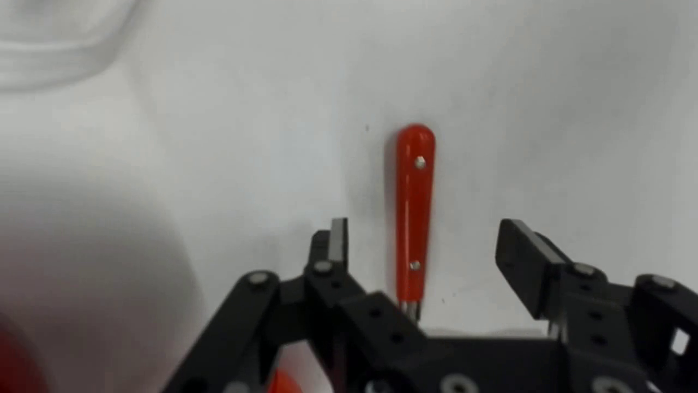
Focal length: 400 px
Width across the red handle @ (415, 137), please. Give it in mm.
15 mm
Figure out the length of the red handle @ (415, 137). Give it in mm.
86 mm
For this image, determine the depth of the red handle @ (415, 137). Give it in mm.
176 mm
